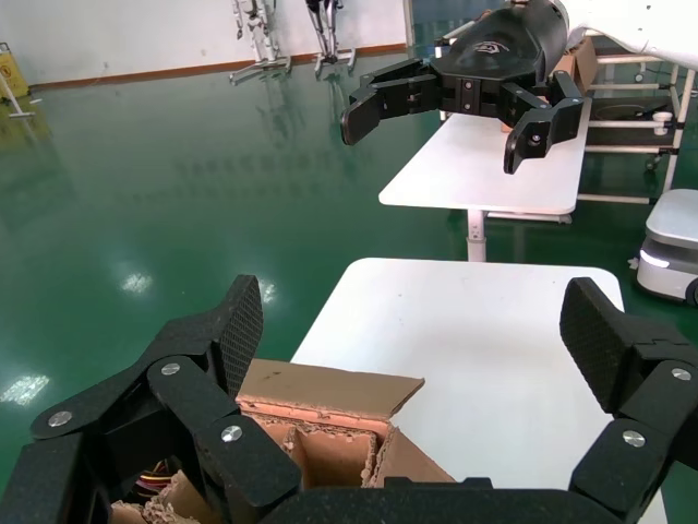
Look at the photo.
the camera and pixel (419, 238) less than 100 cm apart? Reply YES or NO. NO
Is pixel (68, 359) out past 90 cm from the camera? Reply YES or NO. YES
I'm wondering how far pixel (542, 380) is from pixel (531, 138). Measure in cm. roughly 58 cm
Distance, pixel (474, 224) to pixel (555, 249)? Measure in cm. roughly 81 cm
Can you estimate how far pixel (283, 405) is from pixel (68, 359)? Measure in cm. roughly 202 cm
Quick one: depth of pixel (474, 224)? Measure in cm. roughly 142 cm
